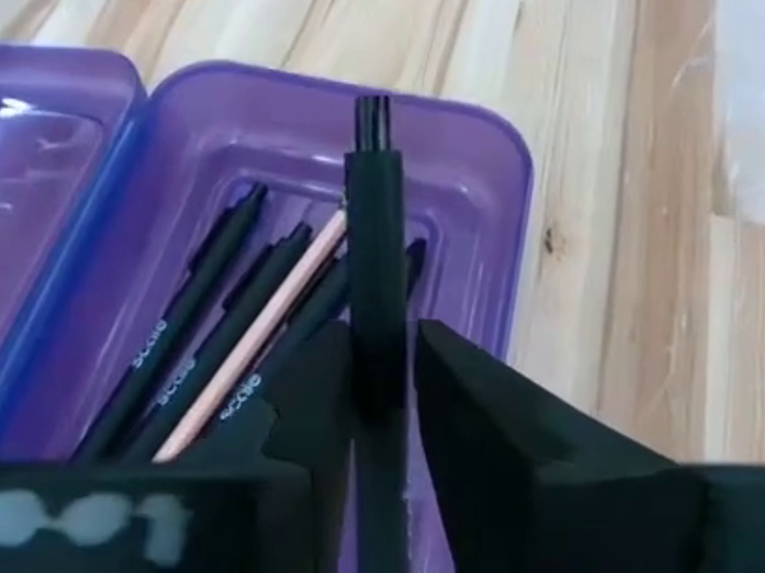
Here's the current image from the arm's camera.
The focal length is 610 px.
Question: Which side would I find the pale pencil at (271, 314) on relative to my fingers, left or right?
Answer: left

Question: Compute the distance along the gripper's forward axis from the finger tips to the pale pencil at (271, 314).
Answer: 0.09 m

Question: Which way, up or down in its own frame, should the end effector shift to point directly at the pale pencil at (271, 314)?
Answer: down

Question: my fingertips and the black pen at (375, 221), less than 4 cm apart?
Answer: yes

